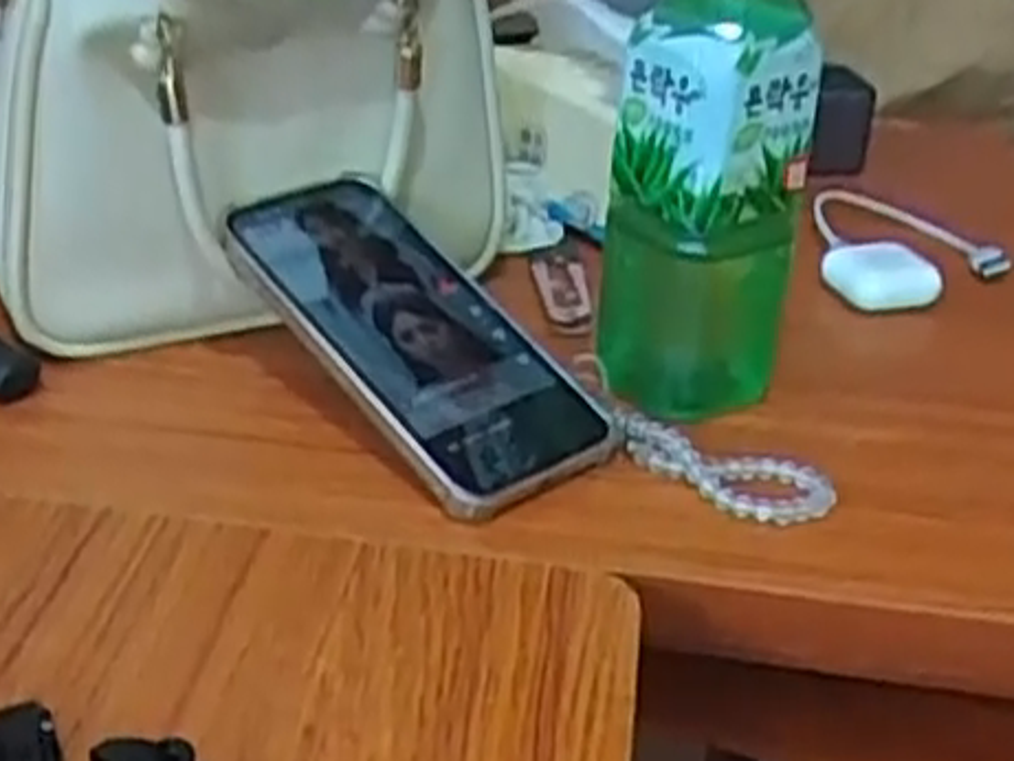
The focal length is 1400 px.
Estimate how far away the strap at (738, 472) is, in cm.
50.8
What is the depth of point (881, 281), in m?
0.642
